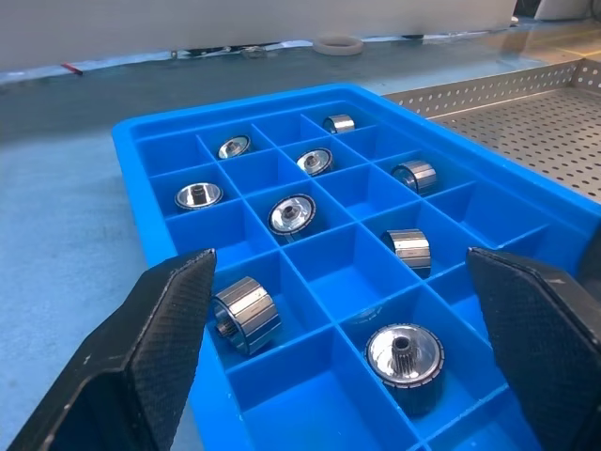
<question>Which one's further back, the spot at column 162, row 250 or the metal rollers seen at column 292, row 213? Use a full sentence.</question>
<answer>Of the pair the spot at column 162, row 250 and the metal rollers seen at column 292, row 213, the one farther out is the metal rollers seen at column 292, row 213.</answer>
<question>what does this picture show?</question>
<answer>it shows a gripper's dark fingers over a blue compartment tray holding several small, shiny metal cylindrical parts.</answer>
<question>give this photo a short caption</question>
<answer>metal parts in a blue divided tray</answer>
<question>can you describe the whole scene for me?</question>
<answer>a bright blue plastic tray split into square compartments sits on a worn blue work surface, with shiny ridged metal cylinders in some of the compartments. two dark gripper fingers reach in from the lower left and right. behind it there's a perforated metal tray on the right and a roll of tape near the back.</answer>
